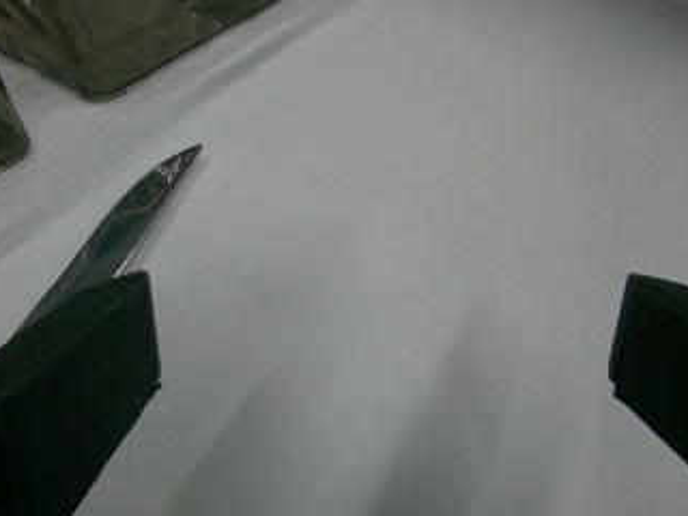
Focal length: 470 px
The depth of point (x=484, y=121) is 0.22 m.
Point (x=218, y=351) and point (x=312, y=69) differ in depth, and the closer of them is point (x=218, y=351).
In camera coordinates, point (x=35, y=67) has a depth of 0.19 m.
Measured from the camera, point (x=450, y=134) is 0.21 m away.
